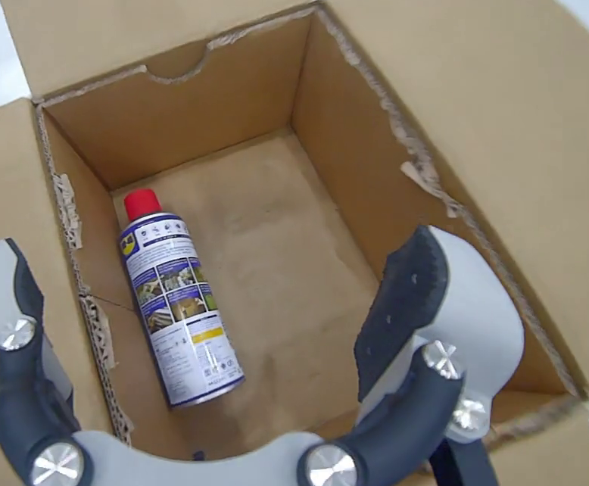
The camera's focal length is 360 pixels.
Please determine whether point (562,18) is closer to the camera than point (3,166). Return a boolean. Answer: False
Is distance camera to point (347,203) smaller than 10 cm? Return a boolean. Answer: False
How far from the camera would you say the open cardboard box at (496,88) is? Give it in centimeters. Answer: 24.0
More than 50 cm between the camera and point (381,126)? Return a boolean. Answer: False
